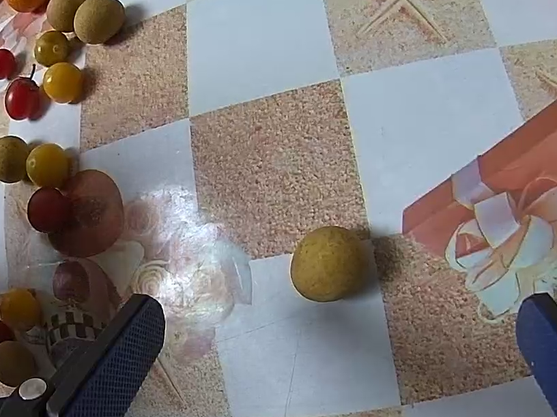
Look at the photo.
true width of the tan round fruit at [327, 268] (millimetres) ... 24
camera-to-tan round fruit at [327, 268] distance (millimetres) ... 128
